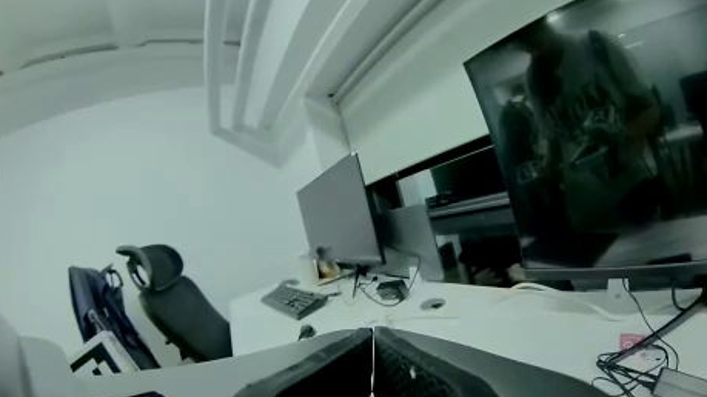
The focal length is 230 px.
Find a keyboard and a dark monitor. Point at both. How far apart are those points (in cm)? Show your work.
Keyboard: at (285, 299), depth ≈ 83.3 cm
Dark monitor: at (336, 208), depth ≈ 82.5 cm
Offset across the image ≈ 40.5 cm
Depth offset = 83.3 - 82.5 = 0.8 cm
Straight-line distance = √(offset across the image² + depth offset²) = √(40.5² + 0.8²) = 40.5 cm
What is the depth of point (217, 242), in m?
1.501
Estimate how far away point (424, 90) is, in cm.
82.7
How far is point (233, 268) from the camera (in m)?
1.532
